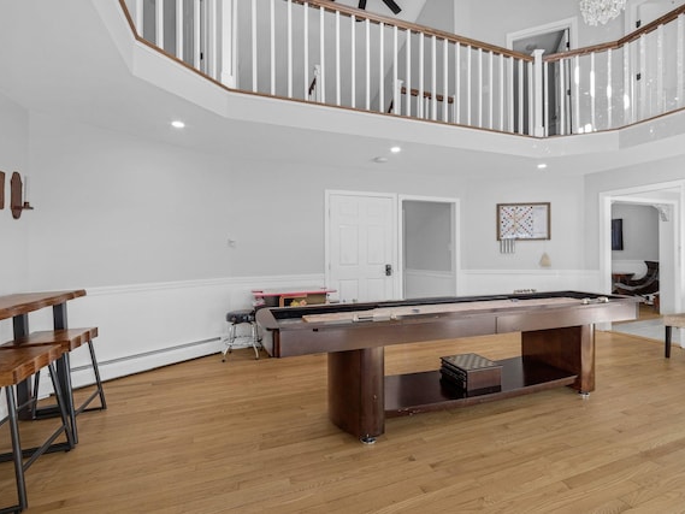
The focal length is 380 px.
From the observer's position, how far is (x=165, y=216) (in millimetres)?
4388

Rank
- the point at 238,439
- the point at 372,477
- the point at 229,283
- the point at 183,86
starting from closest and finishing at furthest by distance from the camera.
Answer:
the point at 372,477 < the point at 238,439 < the point at 183,86 < the point at 229,283

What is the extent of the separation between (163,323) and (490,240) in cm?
494

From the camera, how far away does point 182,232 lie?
4.54m

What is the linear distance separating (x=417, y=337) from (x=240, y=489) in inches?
50.5

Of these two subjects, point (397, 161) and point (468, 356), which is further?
point (397, 161)

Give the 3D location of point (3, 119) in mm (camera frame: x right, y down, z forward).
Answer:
(-2616, -1060, 3080)

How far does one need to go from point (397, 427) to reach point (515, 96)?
21.2 feet

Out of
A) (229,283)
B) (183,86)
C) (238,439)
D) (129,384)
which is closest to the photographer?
(238,439)

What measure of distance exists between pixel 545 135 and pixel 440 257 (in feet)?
9.04

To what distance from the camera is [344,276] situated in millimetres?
5597

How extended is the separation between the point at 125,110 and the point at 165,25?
2888 millimetres

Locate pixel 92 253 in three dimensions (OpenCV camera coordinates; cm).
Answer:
(-243, -4, 385)

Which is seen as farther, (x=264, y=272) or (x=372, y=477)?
(x=264, y=272)

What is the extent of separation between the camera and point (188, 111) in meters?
3.33

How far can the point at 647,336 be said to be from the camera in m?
5.19

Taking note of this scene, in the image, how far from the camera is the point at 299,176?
534cm

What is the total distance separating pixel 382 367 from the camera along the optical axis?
8.01 feet

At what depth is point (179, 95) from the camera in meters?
3.02

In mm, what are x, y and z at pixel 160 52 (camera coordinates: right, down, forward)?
(-1312, -1483, 2839)

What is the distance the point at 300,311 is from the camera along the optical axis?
2.78m

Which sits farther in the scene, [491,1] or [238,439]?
[491,1]

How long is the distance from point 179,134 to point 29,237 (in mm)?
1619
